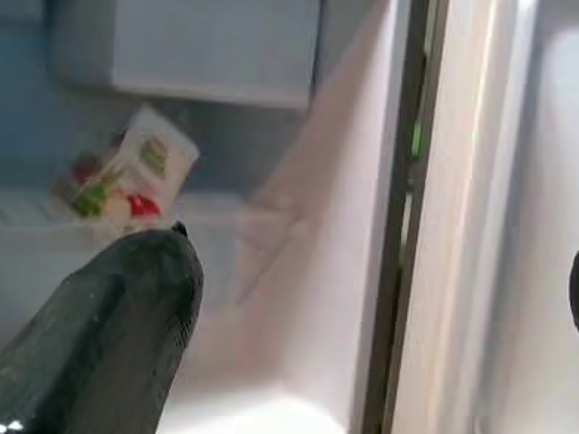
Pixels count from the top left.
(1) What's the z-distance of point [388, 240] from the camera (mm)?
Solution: It's about 502 mm away.
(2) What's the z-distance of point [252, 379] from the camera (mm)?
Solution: It's about 619 mm away.
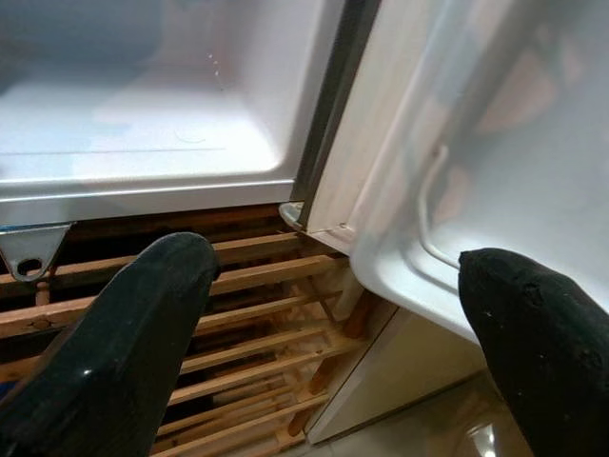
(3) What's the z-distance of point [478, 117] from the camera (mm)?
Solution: It's about 205 mm away.
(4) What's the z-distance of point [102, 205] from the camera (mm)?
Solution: It's about 263 mm away.
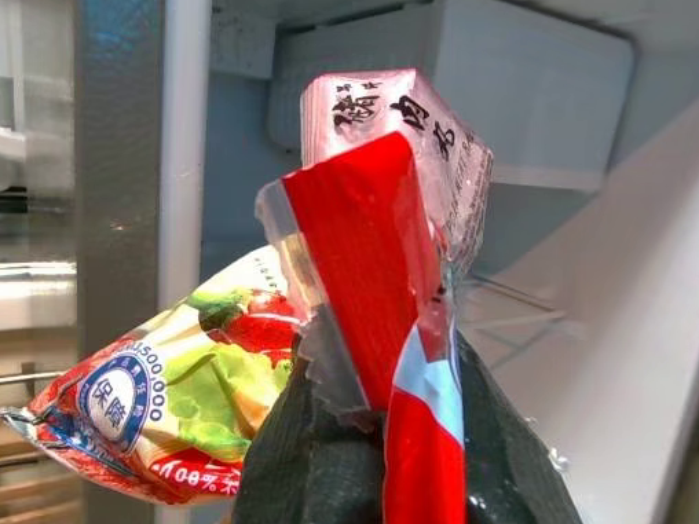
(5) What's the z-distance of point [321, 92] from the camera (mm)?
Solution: It's about 87 mm away.
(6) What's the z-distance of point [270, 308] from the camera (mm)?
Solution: It's about 129 mm away.
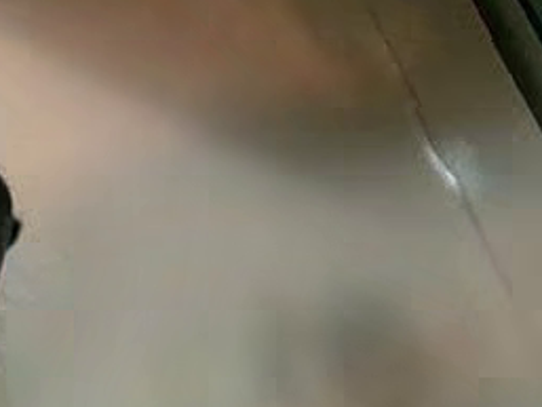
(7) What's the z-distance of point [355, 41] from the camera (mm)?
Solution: It's about 892 mm away.
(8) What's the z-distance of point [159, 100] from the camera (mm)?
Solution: It's about 826 mm away.
